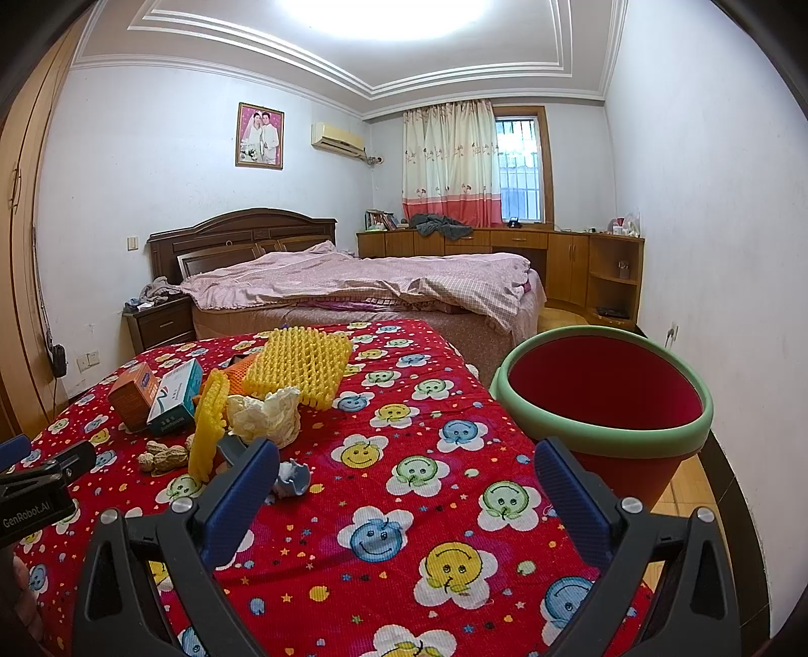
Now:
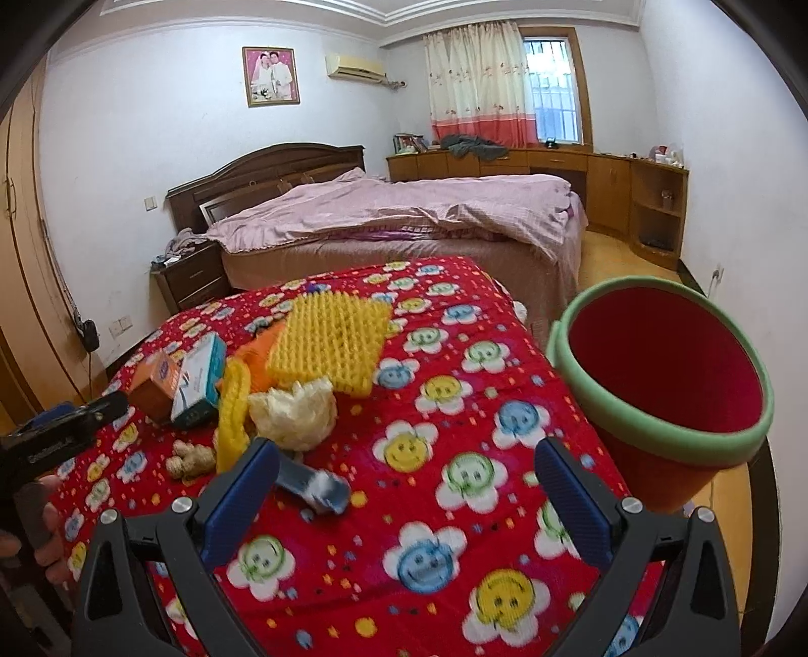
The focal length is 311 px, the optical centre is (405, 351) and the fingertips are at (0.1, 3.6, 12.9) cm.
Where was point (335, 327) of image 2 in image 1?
[305, 354]
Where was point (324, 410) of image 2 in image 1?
[291, 416]
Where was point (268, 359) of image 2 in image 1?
[245, 374]
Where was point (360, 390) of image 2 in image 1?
[323, 403]
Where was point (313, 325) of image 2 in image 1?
[286, 351]
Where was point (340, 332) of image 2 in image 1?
[309, 358]
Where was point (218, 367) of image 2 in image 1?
[196, 384]
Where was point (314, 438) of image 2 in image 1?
[280, 440]
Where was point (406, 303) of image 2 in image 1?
[366, 353]
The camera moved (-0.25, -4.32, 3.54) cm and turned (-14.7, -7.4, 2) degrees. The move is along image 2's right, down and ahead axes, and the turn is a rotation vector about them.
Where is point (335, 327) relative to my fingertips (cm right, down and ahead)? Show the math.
Match in image 1: (305, 354)
Lens distortion: small
Corrected for the turn = (305, 354) rotated by (14.7, 7.4, -2) degrees = (344, 277)
Disparity in y = 277 - 327 = -50 px
Pixels from centre = 277 - 351 = -74 px
Depth = (focal length · move down - pixels from centre · move ahead) / disparity = (311 · (-4.32) - (-74) · 3.54) / (-50) = (-1343.52 - (-261.96)) / (-50) = -1081.56 / (-50) = 21.6 cm
Right of the camera = (x - centre x) · depth / focal length = (335 - 405) · 21.6 / 311 = -4.9 cm
Down from the camera = (y - centre y) · depth / focal length = (327 - 351) · 21.6 / 311 = -1.7 cm
Offset = (right, down, depth) - fingertips = (-4.9, -1.7, 21.6) - (0.1, 3.6, 12.9) = (-5.0, -5.3, 8.7) cm
Between the fingers? no
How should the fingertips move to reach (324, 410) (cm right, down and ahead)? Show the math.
Match in image 1: (291, 416)
Lens distortion: small
Corrected for the turn = (291, 416) rotated by (14.7, 7.4, -2) degrees = (338, 337)
Disparity in y = 337 - 410 = -73 px
Pixels from centre = 337 - 351 = -14 px
Depth = (focal length · move down - pixels from centre · move ahead) / disparity = (311 · (-4.32) - (-14) · 3.54) / (-73) = (-1343.52 - (-49.56)) / (-73) = -1293.96 / (-73) = 17.7 cm
Right of the camera ≈ -4.8 cm
Down from the camera ≈ 3.5 cm
Offset = (right, down, depth) - fingertips = (-4.8, 3.5, 17.7) - (0.1, 3.6, 12.9) = (-4.9, -0.1, 4.8) cm
Between the fingers? no
